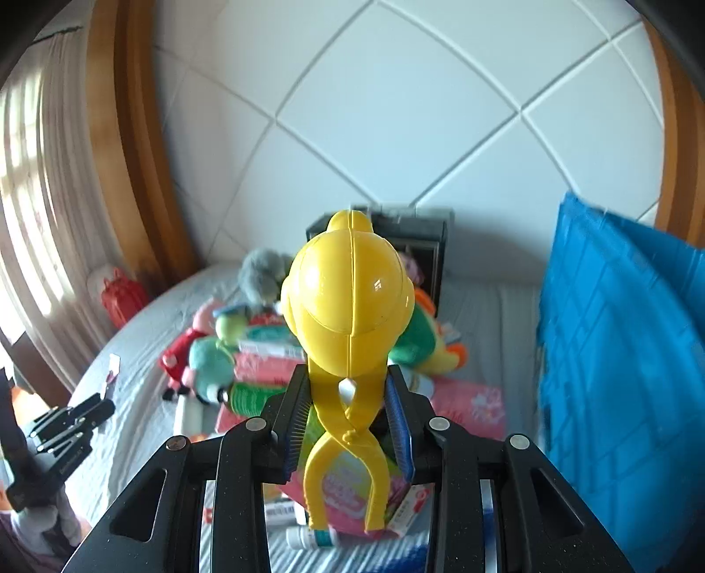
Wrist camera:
Please report the distance between the lens and the spot at pixel (238, 459). (Unit: cm) Number only. 5.9
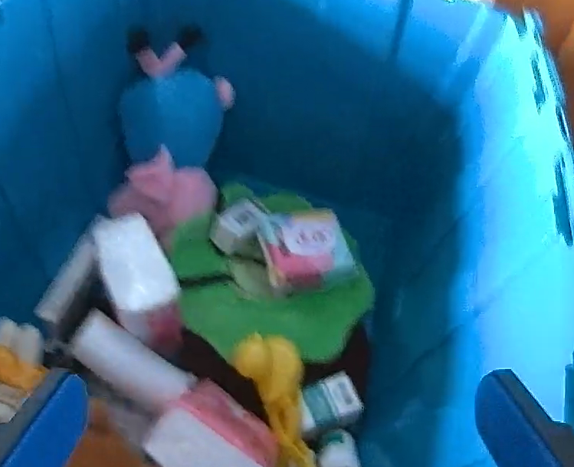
Please report the distance between the lens and the spot at pixel (316, 74). (Unit: cm) Number only. 42.8
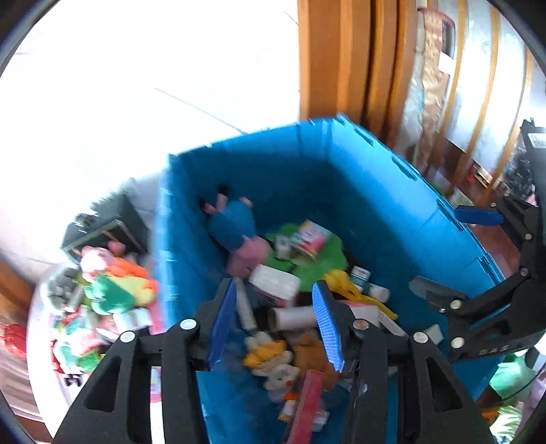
Please report the distance between the lens and the spot at pixel (352, 289). (Unit: cm) Number only. 40.0
